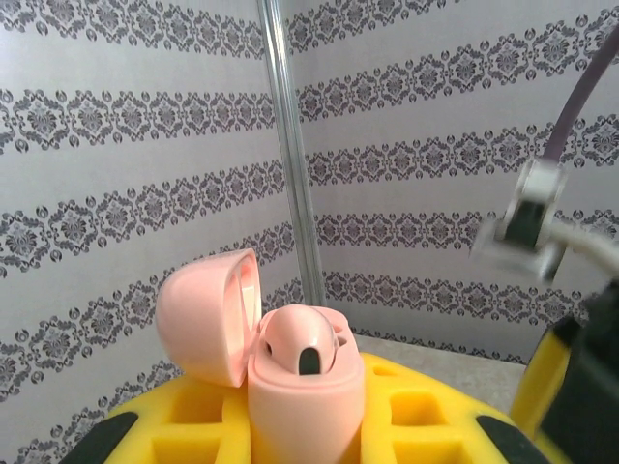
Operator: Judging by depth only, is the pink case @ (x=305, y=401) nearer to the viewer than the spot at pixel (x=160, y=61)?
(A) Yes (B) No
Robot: A
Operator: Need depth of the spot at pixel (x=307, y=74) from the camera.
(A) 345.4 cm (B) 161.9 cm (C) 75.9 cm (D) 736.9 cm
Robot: C
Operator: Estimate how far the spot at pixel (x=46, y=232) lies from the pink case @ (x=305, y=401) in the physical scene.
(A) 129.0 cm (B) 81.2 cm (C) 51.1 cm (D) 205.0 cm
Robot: C
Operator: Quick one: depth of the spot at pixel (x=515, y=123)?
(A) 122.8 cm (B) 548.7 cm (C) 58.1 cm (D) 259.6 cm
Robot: C
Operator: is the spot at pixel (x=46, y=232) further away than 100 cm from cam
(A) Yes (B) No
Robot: B
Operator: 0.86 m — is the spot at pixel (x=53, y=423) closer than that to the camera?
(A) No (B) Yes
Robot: B
